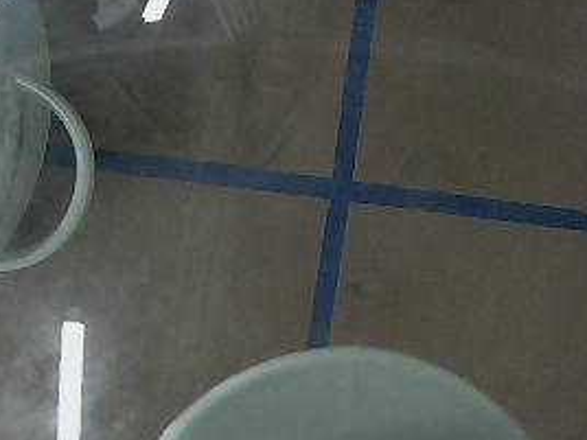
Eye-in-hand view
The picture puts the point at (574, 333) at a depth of 49.2 centimetres.
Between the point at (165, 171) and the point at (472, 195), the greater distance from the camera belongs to the point at (472, 195).
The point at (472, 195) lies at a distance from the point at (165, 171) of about 15.7 centimetres.
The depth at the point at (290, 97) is 42.6 centimetres.
